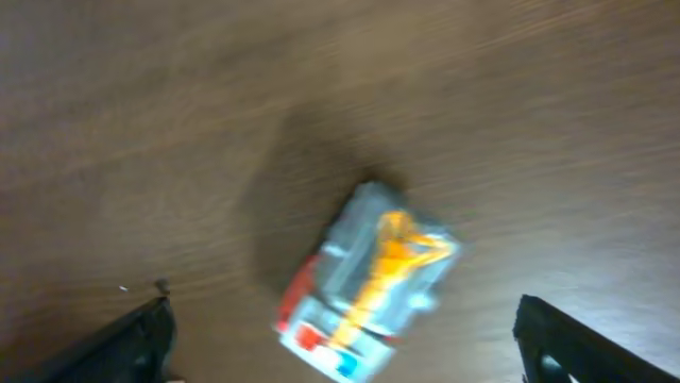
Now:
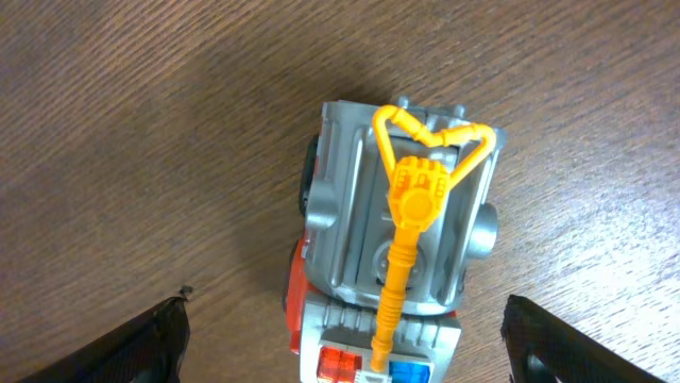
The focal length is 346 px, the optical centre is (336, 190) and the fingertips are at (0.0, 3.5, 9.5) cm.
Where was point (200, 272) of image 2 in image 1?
[224, 257]
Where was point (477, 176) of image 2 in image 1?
[435, 266]
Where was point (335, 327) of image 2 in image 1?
[315, 315]
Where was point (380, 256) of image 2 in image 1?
[358, 286]
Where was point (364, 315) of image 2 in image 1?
[336, 315]
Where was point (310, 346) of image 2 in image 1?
[295, 321]
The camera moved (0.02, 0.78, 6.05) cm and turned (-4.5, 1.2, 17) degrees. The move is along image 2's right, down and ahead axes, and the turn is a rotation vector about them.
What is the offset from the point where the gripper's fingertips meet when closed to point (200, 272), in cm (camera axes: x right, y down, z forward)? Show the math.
Match in image 1: (224, 257)
Lens distortion: small
Corrected for the turn = (224, 257) rotated by (4.5, -1.2, -17) degrees = (238, 260)
Parallax in x = 238 - 200 = 38 px
Pixels from centre = 238 - 336 = -98 px
Depth = (focal length * move right - pixels from centre * move ahead) / parallax = (346 * 0.02 - (-98) * 6.05) / 38 = (6.92 - (-592.9)) / 38 = 599.82 / 38 = 15.8 cm
Right of the camera = (x - centre x) * depth / focal length = (200 - 336) * 15.8 / 346 = -6.2 cm
Down from the camera = (y - centre y) * depth / focal length = (272 - 190) * 15.8 / 346 = 3.7 cm
From the fingertips = (right, down, depth) - fingertips = (-6.2, 3.7, 15.8) - (0.0, 3.5, 9.5) = (-6.2, 0.2, 6.3) cm
Between the fingers? no
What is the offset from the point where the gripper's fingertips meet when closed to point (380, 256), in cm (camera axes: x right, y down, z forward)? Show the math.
Match in image 1: (358, 286)
Lens distortion: small
Corrected for the turn = (358, 286) rotated by (4.5, -1.2, -17) degrees = (373, 248)
Parallax in y = 248 - 256 = -8 px, too small to triangulate
Depth by eye: about 9.9 cm
Right of the camera = (x - centre x) * depth / focal length = (380 - 336) * 9.9 / 346 = 1.3 cm
Down from the camera = (y - centre y) * depth / focal length = (256 - 190) * 9.9 / 346 = 1.9 cm
From the fingertips = (right, down, depth) - fingertips = (1.3, 1.9, 9.9) - (0.0, 3.5, 9.5) = (1.3, -1.6, 0.4) cm
Between the fingers? maybe
